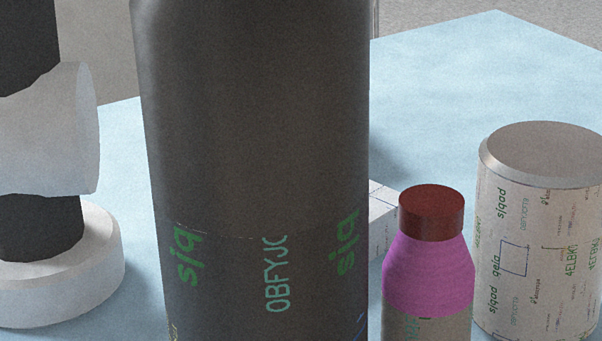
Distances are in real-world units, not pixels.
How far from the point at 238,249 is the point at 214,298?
0.026 m

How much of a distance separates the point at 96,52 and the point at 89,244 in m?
0.658

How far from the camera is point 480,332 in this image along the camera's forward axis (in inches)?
20.94

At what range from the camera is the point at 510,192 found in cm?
47.5

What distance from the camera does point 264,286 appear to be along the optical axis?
1.148 ft

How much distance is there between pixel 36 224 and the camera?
536 mm

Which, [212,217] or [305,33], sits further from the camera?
[212,217]

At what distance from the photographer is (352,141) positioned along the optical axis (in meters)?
0.342

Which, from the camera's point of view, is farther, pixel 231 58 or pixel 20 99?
pixel 20 99

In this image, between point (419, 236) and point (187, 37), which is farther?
point (419, 236)

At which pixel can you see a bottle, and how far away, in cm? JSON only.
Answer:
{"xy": [428, 269], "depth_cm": 42.0}

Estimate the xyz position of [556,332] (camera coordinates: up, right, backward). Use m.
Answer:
(-0.088, 0.138, -0.505)

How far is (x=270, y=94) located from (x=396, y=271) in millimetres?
146

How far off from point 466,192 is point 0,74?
0.336m

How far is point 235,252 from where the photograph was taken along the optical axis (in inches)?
13.51

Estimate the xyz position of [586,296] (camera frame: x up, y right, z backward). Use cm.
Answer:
(-6.8, 15.3, -50.0)

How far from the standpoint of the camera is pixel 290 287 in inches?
13.86

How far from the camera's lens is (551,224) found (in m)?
0.472
